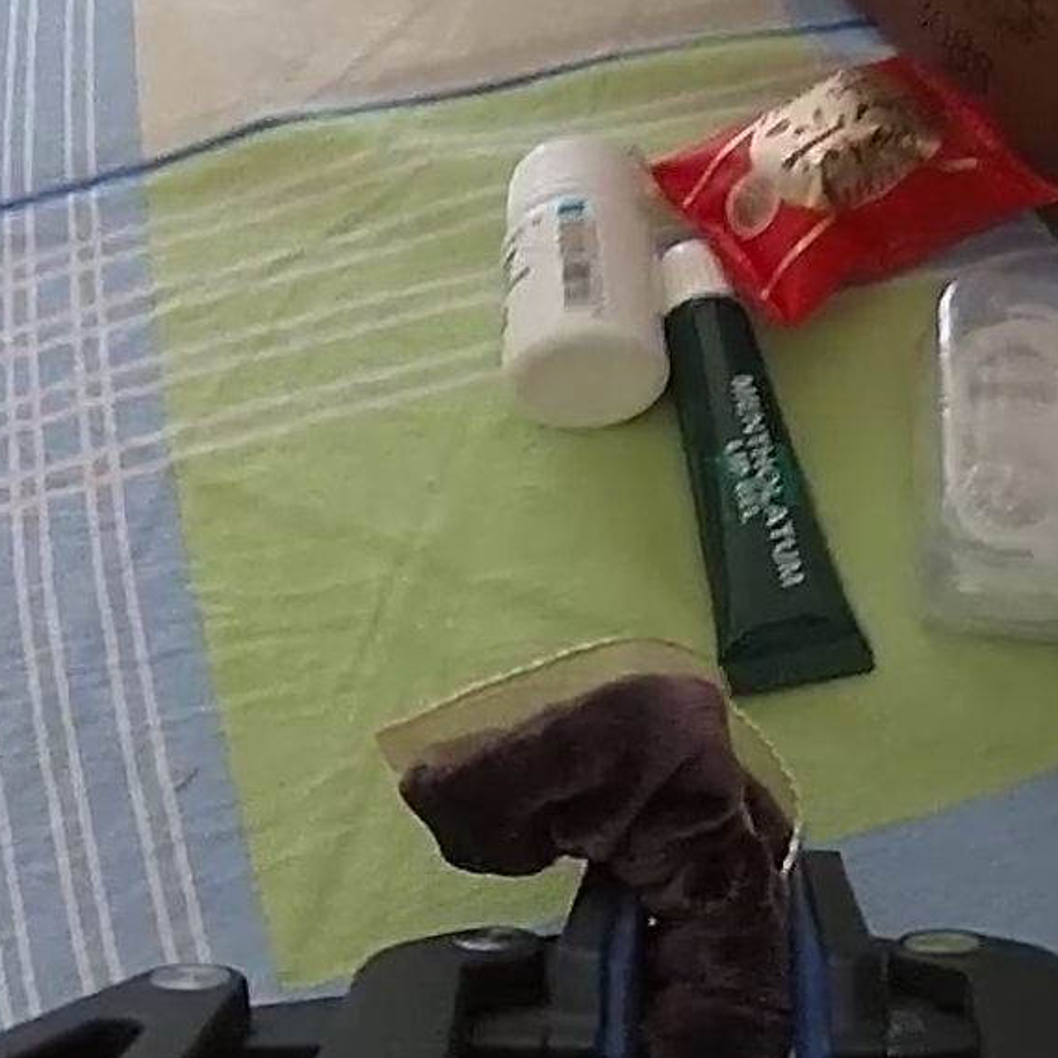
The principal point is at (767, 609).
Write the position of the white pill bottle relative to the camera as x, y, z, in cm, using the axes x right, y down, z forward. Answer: -2.4, -4.6, 22.5
